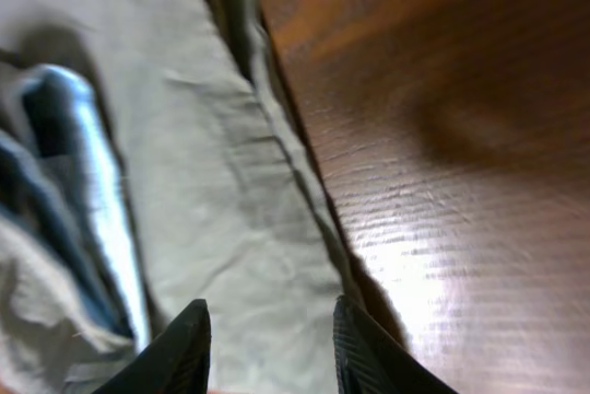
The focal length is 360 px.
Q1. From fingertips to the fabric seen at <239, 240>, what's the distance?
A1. roughly 7.3 centimeters

